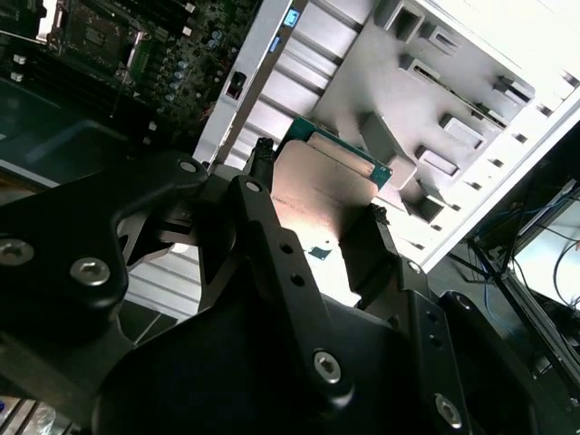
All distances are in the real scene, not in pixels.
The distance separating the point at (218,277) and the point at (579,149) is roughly 1419 mm.
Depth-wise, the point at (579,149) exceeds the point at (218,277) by 1034 mm.
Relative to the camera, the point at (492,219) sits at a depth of 1443 mm.
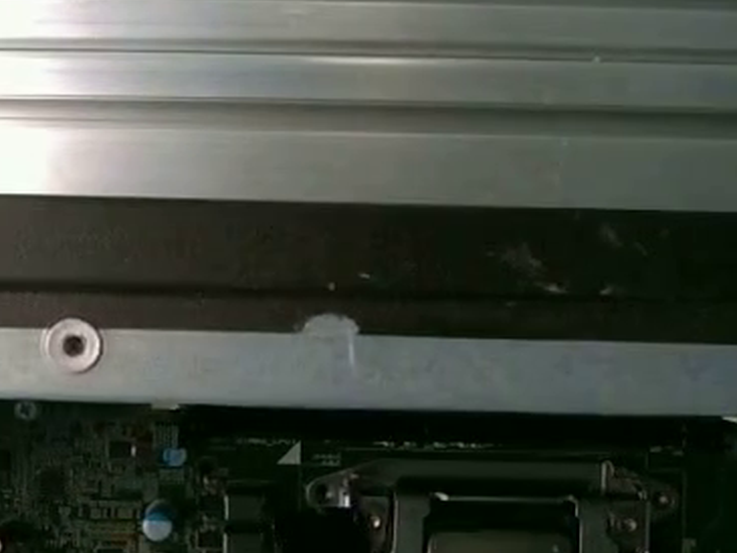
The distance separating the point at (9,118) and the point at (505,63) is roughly 154 mm.
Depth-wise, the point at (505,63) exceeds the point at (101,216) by 183 mm.
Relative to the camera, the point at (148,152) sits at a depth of 238 mm.
